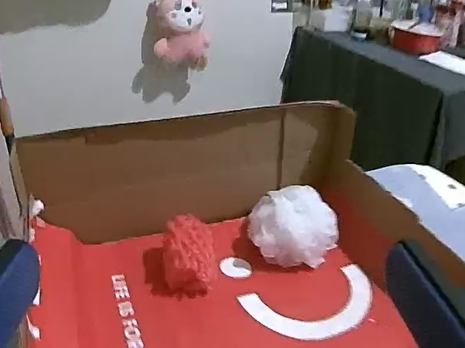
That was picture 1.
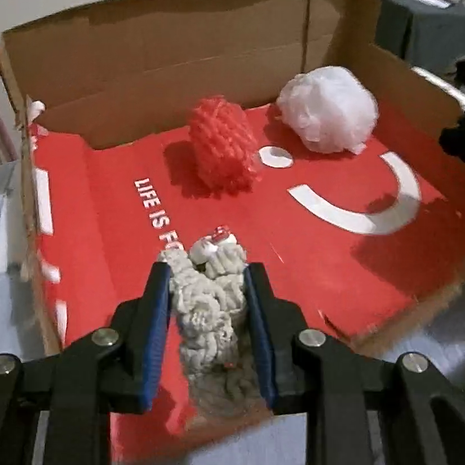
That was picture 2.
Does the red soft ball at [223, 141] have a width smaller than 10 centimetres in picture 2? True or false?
true

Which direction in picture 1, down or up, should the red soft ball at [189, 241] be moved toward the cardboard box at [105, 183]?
up

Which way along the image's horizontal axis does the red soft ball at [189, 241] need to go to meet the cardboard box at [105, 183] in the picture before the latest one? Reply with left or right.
left

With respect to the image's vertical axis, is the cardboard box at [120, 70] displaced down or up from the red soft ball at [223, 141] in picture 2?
up

